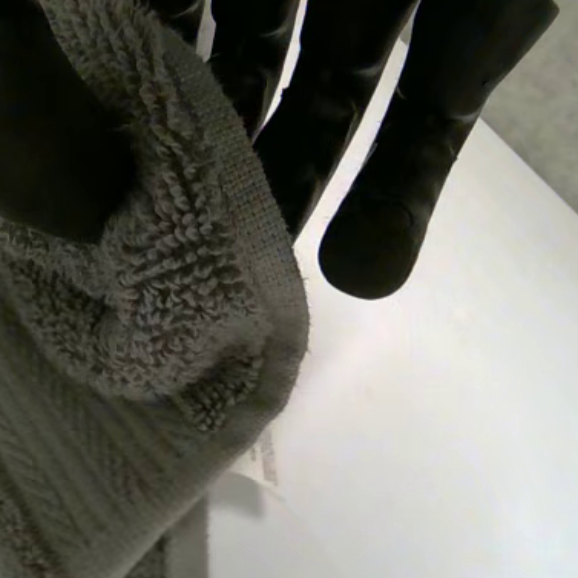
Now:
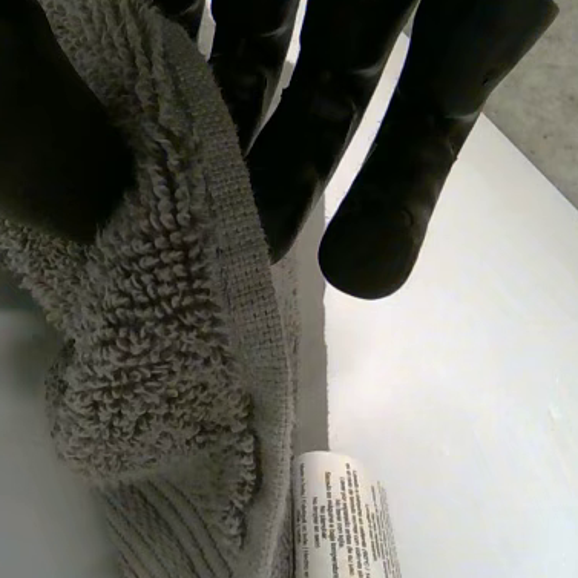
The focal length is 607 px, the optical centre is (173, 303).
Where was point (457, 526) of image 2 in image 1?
[348, 410]
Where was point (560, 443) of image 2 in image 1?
[460, 338]
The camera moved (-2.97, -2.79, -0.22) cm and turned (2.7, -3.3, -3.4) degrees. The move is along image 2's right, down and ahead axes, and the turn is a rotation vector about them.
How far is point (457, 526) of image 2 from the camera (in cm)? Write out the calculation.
In image 1: (348, 410)
Lens distortion: small
Corrected for the turn = (348, 410) rotated by (-2.7, 3.3, 3.4) degrees = (381, 454)
Parallax in x = 381 - 457 = -76 px
Pixels from centre = 381 - 173 = 208 px
Depth = (focal length · move right - pixels from centre · move ahead) / parallax = (607 · (-2.97) - 208 · (-0.22)) / (-76) = (-1802.79 - (-45.76)) / (-76) = -1757.03 / (-76) = 23.1 cm
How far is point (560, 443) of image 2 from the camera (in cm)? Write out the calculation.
In image 1: (460, 338)
Lens distortion: small
Corrected for the turn = (460, 338) rotated by (-2.7, 3.3, 3.4) degrees = (502, 387)
Parallax in x = 502 - 560 = -58 px
Pixels from centre = 502 - 173 = 329 px
Depth = (focal length · move right - pixels from centre · move ahead) / parallax = (607 · (-2.97) - 329 · (-0.22)) / (-58) = (-1802.79 - (-72.38)) / (-58) = -1730.41 / (-58) = 29.8 cm
